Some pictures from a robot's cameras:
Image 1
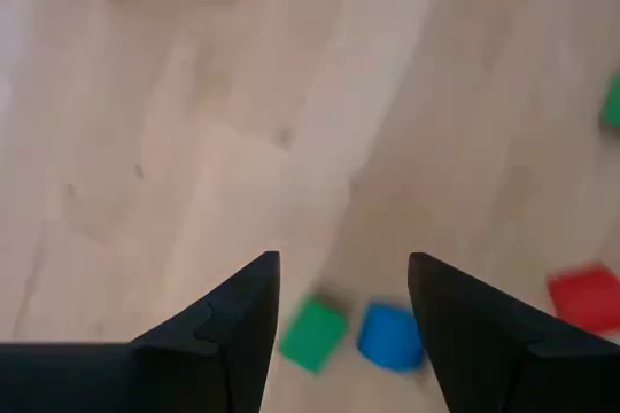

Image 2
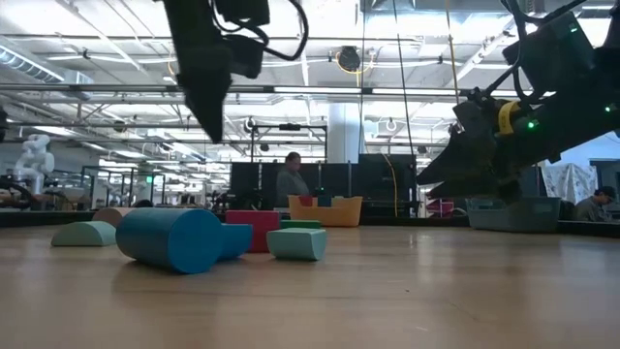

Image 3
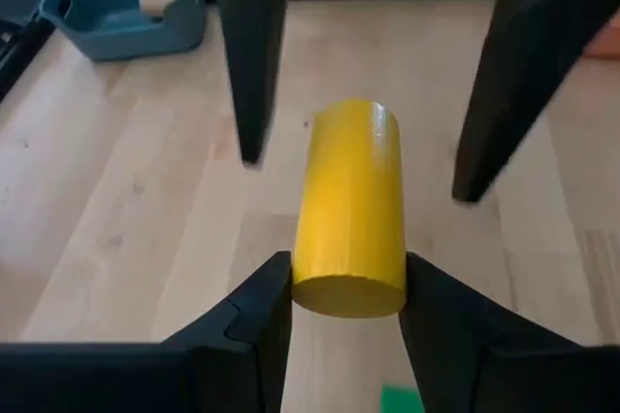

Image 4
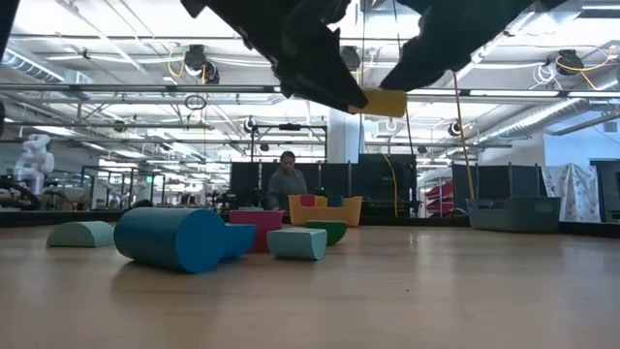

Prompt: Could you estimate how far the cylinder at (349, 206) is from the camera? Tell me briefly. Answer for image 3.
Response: About 8.9 cm from the camera.

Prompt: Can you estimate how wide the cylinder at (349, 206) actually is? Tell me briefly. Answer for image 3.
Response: Around 2.6 cm across.

